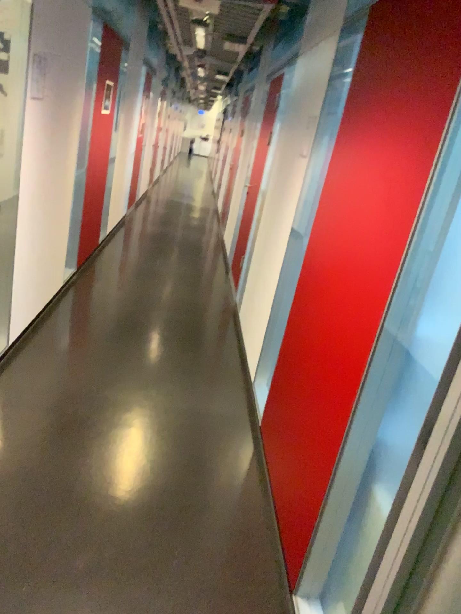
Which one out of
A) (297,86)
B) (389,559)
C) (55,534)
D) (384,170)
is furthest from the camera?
(297,86)

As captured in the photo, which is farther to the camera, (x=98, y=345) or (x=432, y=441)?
(x=98, y=345)

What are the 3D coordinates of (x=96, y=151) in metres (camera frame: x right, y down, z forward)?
(-1.25, -1.40, 4.74)

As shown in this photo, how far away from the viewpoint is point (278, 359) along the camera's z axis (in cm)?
252

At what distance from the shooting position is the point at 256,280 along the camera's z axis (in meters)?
3.37

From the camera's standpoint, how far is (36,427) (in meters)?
2.49

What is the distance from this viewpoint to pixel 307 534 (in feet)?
5.68

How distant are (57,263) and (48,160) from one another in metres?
1.01

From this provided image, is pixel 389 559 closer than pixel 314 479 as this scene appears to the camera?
Yes

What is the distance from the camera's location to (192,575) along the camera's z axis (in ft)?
6.10

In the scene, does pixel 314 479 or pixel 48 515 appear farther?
pixel 48 515

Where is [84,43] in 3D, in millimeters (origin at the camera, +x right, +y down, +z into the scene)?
(-1072, -1894, 3732)

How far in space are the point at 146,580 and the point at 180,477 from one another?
595 millimetres

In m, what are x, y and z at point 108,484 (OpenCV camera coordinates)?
(-0.53, 0.81, 2.22)

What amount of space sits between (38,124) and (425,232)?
242cm

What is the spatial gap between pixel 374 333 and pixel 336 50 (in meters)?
1.73

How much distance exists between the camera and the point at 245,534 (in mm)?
2094

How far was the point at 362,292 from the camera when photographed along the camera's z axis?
160cm

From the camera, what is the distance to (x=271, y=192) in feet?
11.5

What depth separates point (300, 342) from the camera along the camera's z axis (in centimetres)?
223

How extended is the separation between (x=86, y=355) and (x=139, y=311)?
3.24ft

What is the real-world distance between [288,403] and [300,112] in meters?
1.74

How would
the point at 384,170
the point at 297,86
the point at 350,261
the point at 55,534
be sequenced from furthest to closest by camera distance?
the point at 297,86
the point at 55,534
the point at 350,261
the point at 384,170
